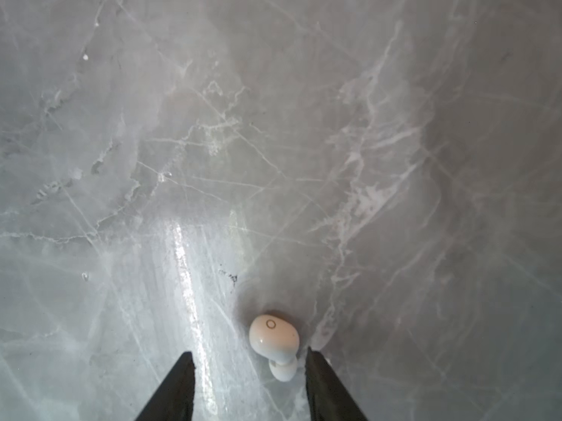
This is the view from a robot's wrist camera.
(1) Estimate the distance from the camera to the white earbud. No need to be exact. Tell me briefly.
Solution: Depth: 4 inches.
